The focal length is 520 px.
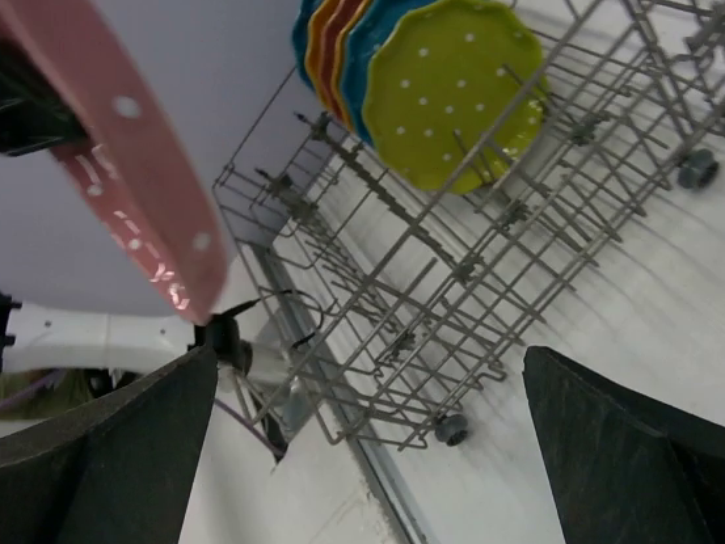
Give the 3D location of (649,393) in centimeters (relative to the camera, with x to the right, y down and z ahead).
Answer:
(23.7, 10.0, 41.5)

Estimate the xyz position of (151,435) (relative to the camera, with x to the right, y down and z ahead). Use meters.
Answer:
(-0.044, 0.034, 0.107)

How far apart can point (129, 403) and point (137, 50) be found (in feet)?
2.415

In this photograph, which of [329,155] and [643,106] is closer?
[643,106]

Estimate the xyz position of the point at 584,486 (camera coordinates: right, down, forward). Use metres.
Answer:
(0.046, 0.045, 0.104)

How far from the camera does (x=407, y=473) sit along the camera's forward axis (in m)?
0.557

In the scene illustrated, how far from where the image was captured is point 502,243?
1.842 feet

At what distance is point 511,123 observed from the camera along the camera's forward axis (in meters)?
0.544

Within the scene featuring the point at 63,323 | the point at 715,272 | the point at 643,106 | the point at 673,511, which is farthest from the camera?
the point at 63,323

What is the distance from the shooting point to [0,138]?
0.281 meters

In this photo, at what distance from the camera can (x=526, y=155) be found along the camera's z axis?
566 millimetres

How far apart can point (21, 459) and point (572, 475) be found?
0.338 feet

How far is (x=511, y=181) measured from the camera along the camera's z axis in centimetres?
57.5

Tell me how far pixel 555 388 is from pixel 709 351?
0.358 meters

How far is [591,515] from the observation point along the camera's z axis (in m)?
0.101

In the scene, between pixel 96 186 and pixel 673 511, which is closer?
pixel 673 511

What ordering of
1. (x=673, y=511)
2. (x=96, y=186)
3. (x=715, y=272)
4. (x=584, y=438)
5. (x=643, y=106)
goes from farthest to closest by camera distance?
(x=643, y=106), (x=715, y=272), (x=96, y=186), (x=584, y=438), (x=673, y=511)

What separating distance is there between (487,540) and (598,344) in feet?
0.685

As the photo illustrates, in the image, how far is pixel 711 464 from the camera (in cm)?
6.4

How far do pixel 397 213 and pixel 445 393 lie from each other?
22.9 centimetres

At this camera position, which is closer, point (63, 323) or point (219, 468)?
point (63, 323)

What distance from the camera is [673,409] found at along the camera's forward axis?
0.090 metres

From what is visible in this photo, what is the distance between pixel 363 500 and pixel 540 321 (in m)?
0.283
